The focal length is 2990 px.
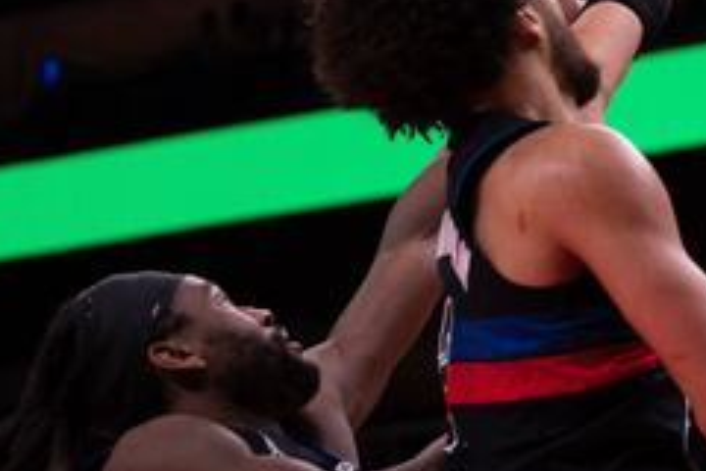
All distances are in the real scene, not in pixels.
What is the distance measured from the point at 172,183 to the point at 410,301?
36.3ft

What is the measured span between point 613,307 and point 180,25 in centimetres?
1992

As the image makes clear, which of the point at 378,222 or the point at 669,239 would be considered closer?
the point at 669,239

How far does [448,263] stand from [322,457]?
70cm

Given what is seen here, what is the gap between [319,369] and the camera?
4518 millimetres

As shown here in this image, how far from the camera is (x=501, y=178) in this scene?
3.58 meters

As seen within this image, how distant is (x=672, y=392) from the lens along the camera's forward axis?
3.67 meters

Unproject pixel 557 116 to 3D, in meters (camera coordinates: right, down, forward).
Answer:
(0.25, -0.15, 3.71)

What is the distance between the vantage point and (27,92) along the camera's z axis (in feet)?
75.5

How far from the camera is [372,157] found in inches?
602

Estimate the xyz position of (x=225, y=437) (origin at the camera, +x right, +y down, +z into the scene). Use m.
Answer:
(-0.18, 0.28, 4.14)

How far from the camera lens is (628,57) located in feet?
14.4

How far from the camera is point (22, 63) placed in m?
23.4

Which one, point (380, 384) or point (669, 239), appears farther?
point (380, 384)

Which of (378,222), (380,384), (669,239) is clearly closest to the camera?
(669,239)

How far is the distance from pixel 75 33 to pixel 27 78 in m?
0.52

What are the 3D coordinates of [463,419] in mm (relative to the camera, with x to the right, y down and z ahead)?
(136, 227, 3704)

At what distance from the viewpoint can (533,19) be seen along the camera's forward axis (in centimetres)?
370

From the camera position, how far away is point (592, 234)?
137 inches

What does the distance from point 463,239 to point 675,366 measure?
1.22 ft

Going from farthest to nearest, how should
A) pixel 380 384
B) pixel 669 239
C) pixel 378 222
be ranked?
pixel 378 222 > pixel 380 384 > pixel 669 239

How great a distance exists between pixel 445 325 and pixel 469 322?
0.13 metres
